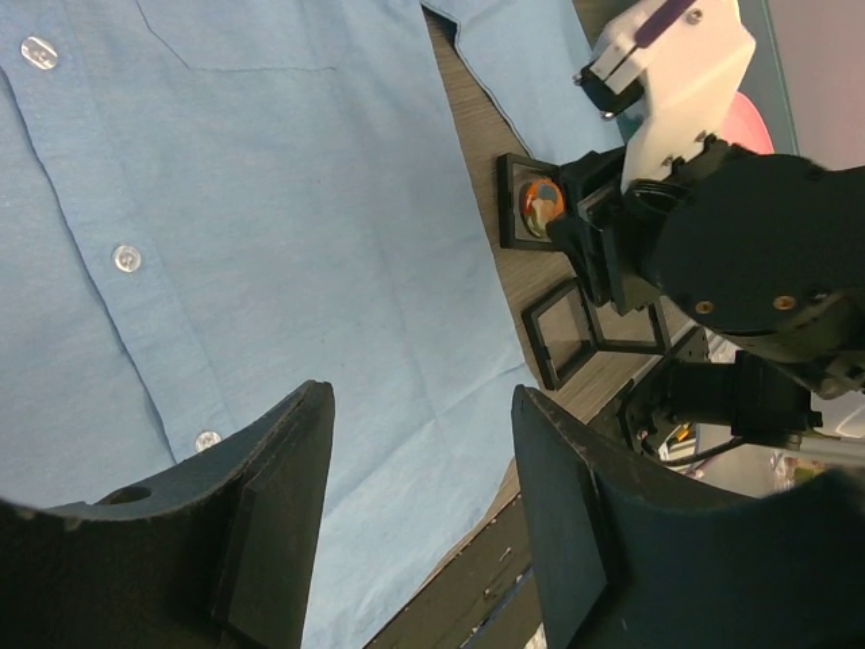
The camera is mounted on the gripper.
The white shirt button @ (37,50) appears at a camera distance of 20.7 centimeters.
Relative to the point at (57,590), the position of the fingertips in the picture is higher.
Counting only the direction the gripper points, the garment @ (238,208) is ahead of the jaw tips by 13.2 centimeters.
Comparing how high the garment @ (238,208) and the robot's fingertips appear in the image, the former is higher.
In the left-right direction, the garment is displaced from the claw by 9.2 centimeters left.
